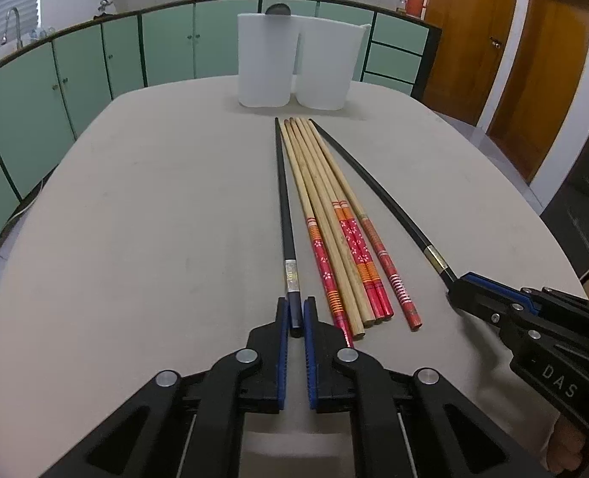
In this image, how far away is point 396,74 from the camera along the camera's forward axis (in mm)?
1419

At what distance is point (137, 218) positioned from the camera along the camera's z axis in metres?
0.16

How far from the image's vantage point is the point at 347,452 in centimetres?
8.3

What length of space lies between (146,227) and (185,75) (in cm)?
199.2

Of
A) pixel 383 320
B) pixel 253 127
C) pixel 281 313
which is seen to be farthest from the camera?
pixel 253 127

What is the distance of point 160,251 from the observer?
0.14 metres

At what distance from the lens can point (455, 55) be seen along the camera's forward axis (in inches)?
60.65

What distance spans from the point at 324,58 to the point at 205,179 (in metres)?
0.21

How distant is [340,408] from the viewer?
0.06m

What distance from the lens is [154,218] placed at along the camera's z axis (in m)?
0.16

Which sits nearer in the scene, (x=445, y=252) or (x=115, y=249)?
(x=115, y=249)

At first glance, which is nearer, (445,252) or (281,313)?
(281,313)

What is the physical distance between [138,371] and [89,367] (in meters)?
0.03

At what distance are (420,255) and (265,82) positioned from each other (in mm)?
255

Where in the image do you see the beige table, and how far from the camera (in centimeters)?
(146,225), 15.5 centimeters

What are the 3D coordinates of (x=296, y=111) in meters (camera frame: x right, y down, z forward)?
(0.003, -0.156, 0.292)

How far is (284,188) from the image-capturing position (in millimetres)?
185

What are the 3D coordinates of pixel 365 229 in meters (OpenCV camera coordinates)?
(0.047, -0.006, 0.169)
